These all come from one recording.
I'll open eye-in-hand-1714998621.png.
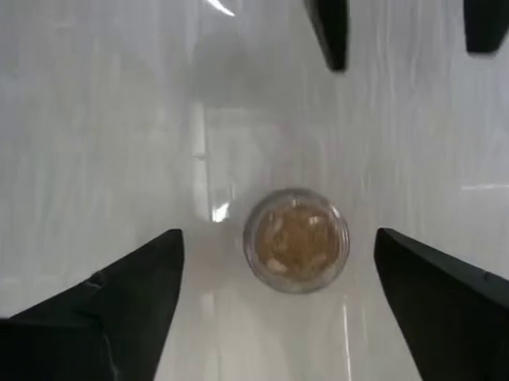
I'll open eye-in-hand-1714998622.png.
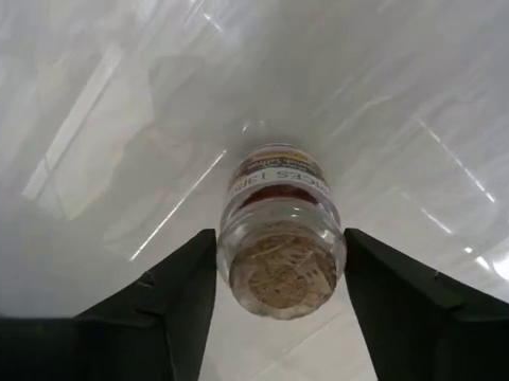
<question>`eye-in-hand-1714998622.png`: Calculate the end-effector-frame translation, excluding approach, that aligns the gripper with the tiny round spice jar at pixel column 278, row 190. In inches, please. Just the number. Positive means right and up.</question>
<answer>[-0.1, 0.8]</answer>
